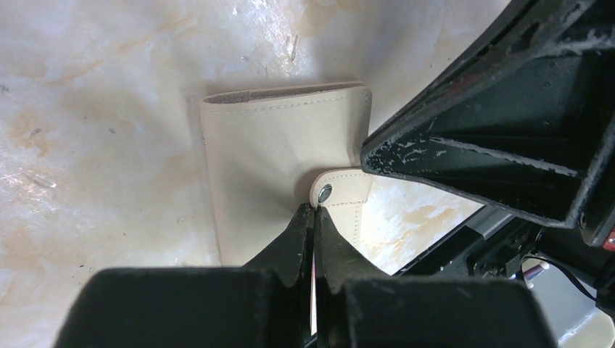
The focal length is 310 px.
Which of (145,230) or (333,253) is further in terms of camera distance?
(145,230)

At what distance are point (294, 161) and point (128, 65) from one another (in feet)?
0.231

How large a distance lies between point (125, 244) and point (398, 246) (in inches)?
6.89

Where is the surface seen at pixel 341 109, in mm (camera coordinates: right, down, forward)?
(13, -28, 136)

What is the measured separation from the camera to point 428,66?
6.53 inches

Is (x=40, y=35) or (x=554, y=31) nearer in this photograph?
(x=554, y=31)

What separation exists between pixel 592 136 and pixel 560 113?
0.037ft

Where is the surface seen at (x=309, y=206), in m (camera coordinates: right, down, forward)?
(-0.002, 0.015, 0.141)

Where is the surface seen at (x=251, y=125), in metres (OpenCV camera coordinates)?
(-0.024, -0.019, 0.121)

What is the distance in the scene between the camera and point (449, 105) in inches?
4.05

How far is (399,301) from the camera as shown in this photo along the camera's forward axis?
0.103 ft

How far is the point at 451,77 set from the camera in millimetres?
111

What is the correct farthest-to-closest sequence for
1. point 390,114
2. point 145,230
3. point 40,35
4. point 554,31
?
point 390,114
point 145,230
point 40,35
point 554,31

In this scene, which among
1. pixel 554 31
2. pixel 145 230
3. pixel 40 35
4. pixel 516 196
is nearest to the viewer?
pixel 554 31

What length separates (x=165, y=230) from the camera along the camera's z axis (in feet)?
0.466

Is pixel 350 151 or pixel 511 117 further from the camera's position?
pixel 350 151

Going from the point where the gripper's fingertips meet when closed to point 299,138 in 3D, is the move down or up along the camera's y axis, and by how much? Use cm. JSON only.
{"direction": "up", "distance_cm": 3.4}

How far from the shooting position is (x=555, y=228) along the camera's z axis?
0.949 feet

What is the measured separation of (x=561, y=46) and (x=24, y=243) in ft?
0.606

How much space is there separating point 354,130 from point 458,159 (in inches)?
1.80

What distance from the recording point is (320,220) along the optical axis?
0.122 metres

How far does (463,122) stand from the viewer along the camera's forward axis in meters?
0.110

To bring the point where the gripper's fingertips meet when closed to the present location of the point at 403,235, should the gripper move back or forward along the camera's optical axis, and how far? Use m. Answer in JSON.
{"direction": "forward", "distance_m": 0.078}

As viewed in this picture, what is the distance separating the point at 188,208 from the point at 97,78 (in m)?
0.063

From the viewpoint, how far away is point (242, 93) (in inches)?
5.00

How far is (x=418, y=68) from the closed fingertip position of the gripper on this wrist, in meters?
0.094

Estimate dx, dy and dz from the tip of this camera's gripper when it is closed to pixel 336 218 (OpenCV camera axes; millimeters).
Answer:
(13, 4, 14)
